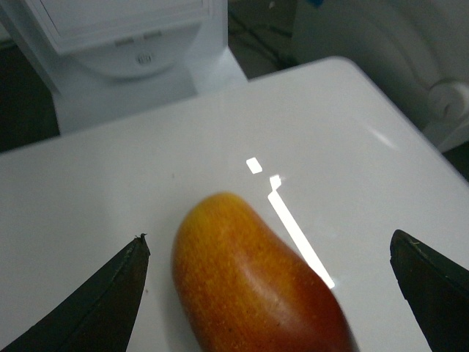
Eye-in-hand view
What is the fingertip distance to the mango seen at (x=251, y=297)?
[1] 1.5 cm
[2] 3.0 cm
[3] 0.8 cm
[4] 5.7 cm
2
